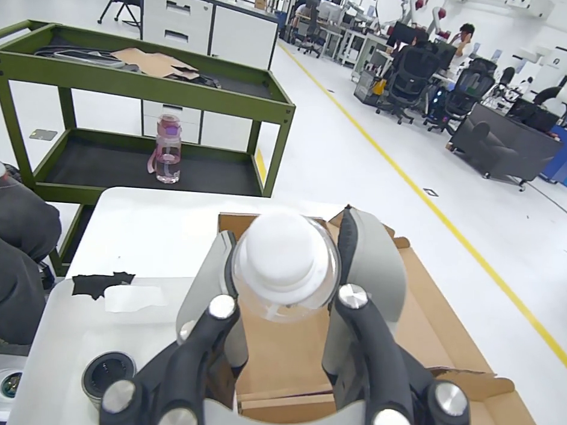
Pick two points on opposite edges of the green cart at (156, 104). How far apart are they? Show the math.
Physical size ≈ 71.8 cm
Edges: (15, 157), (254, 68)
Apparent size = √((254 - 15)² + (157 - 68)²) = 255 px
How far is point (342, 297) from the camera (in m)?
0.089
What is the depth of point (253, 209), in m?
0.673
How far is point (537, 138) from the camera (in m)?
3.004
